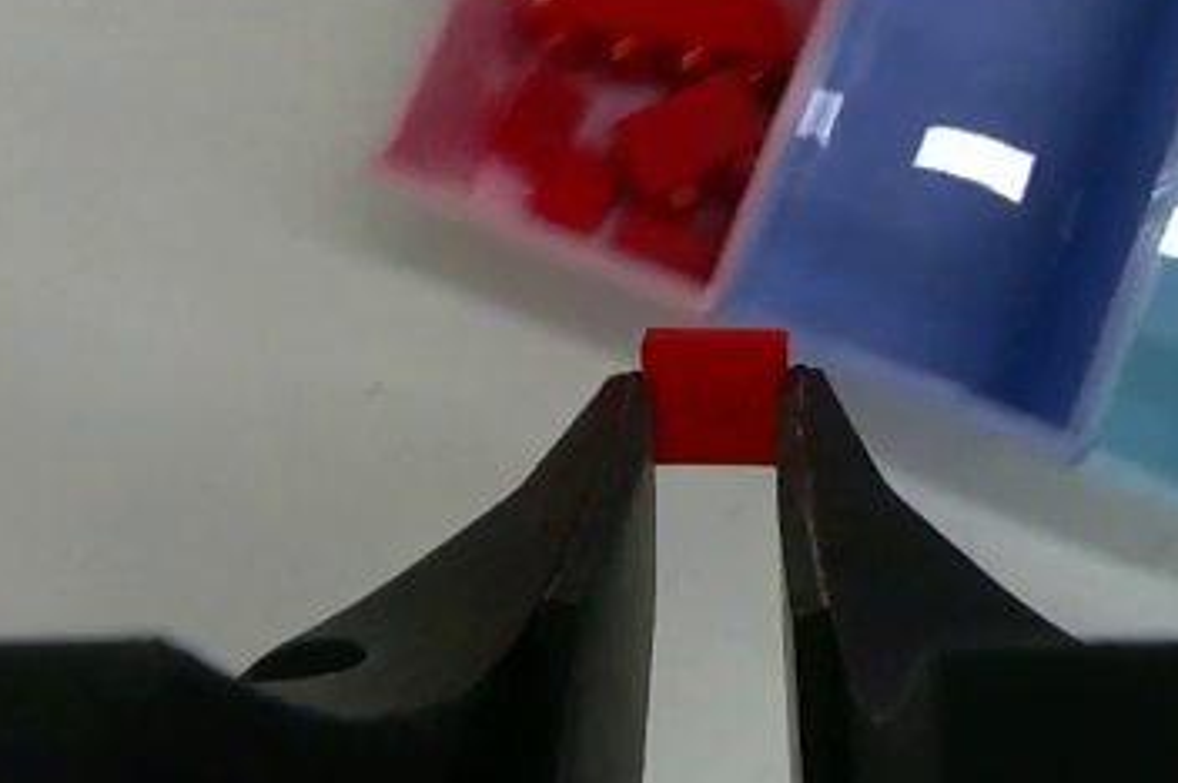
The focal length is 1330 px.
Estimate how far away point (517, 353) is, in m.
0.326
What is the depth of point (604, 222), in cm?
31.4
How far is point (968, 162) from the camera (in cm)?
32.8
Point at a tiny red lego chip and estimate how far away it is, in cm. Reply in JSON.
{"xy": [714, 379], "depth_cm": 14.8}
